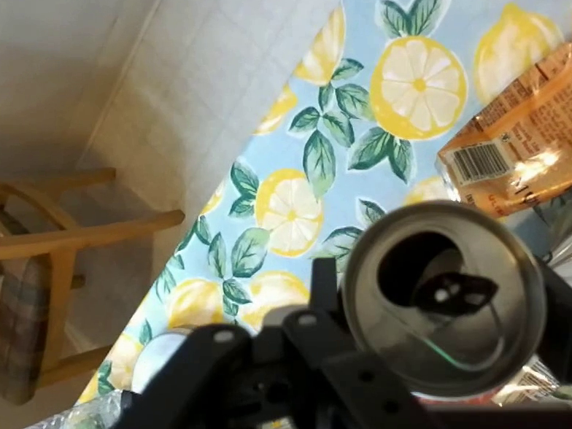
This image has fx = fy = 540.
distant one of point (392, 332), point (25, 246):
point (25, 246)
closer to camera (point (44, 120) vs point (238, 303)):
point (238, 303)
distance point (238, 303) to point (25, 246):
0.861 meters
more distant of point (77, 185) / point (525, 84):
point (77, 185)
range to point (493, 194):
0.319 meters
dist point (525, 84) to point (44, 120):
1.509 meters
